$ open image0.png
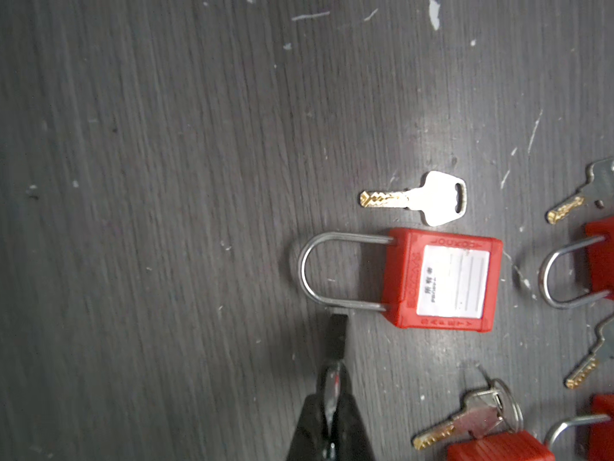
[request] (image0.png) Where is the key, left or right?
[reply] Right
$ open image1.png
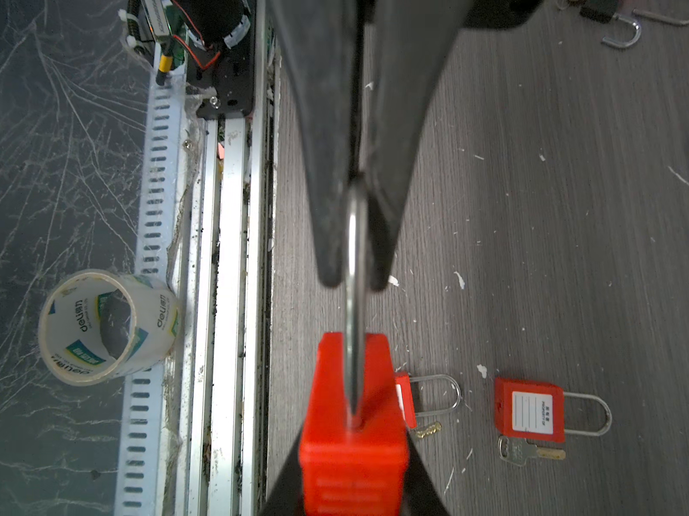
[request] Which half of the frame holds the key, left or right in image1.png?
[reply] Right
